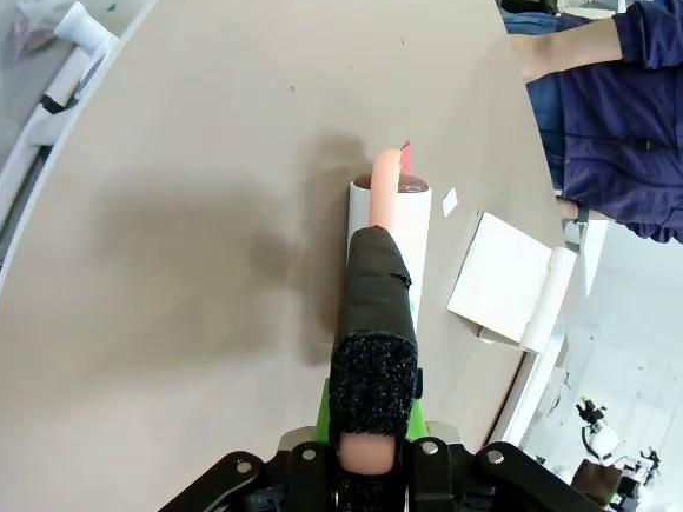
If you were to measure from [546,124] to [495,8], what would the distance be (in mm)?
363

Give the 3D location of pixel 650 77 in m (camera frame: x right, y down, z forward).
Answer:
(0.452, -0.263, 0.470)

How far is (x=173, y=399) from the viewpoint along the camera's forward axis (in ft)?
0.579

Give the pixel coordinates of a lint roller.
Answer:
(390, 240)

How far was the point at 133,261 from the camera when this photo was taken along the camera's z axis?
0.148 metres

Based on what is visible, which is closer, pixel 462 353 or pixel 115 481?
pixel 115 481

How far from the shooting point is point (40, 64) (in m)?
0.563

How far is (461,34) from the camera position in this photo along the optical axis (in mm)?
287

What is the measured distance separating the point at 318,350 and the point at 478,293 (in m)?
0.207

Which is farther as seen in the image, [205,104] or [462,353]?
[462,353]

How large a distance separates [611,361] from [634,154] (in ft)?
12.863

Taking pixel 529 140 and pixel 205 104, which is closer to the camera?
pixel 205 104

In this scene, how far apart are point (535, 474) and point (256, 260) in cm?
15.0

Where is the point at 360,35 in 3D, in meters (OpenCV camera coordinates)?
(0.011, -0.118, 0.208)

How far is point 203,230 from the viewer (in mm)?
170

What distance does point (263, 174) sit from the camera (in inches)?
7.36

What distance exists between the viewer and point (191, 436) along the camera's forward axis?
0.189 metres

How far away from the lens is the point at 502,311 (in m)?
0.397
